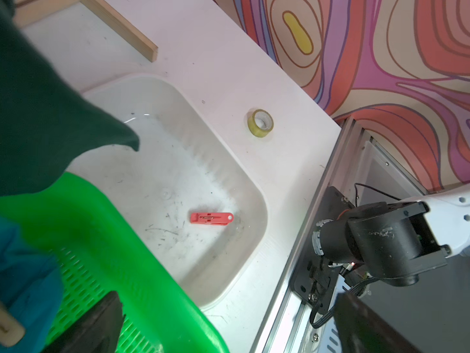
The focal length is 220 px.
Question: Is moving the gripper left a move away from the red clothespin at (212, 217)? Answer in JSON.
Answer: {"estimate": false}

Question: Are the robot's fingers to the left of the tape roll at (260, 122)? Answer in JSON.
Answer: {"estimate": true}

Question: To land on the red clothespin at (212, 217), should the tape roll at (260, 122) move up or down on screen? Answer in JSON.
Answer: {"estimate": "down"}

